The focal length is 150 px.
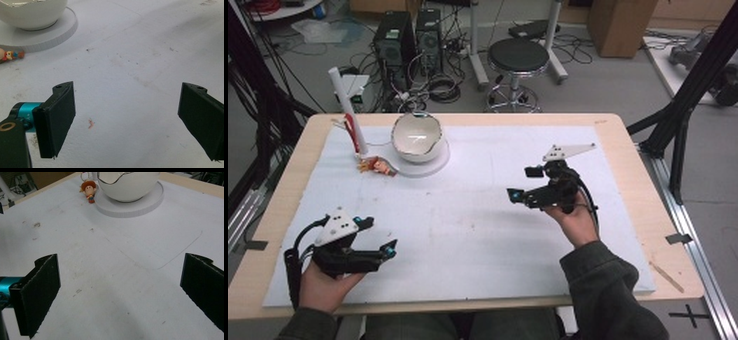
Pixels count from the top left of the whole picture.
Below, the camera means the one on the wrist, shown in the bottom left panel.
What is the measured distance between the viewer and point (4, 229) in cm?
39.1

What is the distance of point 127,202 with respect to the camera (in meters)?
0.343

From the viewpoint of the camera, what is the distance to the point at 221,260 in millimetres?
233

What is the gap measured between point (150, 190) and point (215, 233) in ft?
0.490

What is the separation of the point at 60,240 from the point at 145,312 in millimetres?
219

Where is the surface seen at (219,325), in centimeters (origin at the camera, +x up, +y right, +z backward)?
(-3.3, 5.1, -7.5)

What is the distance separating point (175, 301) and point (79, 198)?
35.8 cm

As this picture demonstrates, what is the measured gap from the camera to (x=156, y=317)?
0.637ft

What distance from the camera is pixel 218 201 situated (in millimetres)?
322

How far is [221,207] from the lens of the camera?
0.308 metres

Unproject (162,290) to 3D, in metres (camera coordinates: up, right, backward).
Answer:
(-0.048, 0.070, -0.217)

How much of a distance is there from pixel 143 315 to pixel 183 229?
6.96 inches

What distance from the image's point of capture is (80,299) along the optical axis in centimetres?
22.2

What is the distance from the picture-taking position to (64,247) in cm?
30.3

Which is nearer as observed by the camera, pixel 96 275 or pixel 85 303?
pixel 85 303

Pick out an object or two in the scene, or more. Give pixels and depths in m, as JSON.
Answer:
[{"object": "bowl", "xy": [129, 184], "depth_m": 0.288}]

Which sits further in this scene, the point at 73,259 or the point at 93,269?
the point at 73,259

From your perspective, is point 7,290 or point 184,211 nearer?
point 7,290
